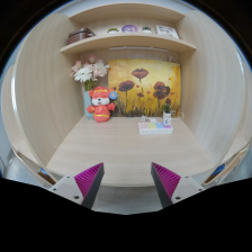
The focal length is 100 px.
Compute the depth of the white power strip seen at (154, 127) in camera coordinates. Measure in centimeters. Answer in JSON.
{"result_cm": 49.2}
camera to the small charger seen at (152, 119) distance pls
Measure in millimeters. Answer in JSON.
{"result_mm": 565}
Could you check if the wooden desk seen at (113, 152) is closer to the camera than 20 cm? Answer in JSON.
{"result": false}
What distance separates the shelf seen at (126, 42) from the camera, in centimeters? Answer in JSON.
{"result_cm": 40.8}
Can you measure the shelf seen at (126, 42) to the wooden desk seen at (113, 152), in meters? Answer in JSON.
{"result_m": 0.595}
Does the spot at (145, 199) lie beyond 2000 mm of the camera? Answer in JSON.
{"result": false}
